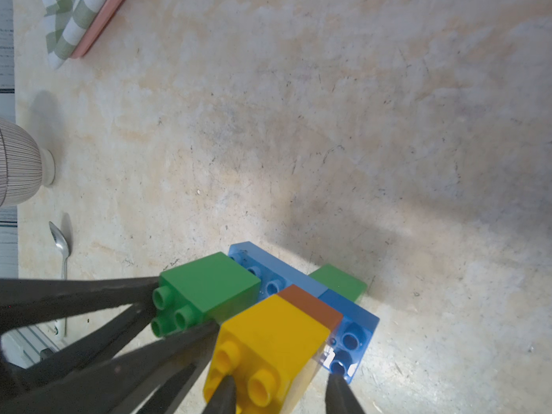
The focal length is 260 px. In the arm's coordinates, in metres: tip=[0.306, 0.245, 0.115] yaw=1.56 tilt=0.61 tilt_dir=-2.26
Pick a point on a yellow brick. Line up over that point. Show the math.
Yellow brick: pixel (270, 341)
Spot straight below the gripper: (287, 380)
Offset right in the image: about -0.003 m
Offset up in the image: about 0.016 m
Image right, in the arm's axes = (cos(yaw), sin(yaw)) = (cos(1.56), sin(1.56)) = (0.011, 1.000)
Image up, in the arm's axes = (-sin(yaw), cos(yaw)) = (-1.000, 0.011)
Move = offset right * image right + offset up * image up = -0.003 * (0.011, 1.000) + 0.016 * (-1.000, 0.011) = (-0.016, -0.003) m
New position = tip + move = (0.306, 0.245) + (-0.016, -0.003) = (0.290, 0.242) m
Length of the move = sqrt((-0.016)^2 + (-0.003)^2) = 0.016 m
Lined up to begin with (within 0.02 m)? 0.016 < 0.02, so yes
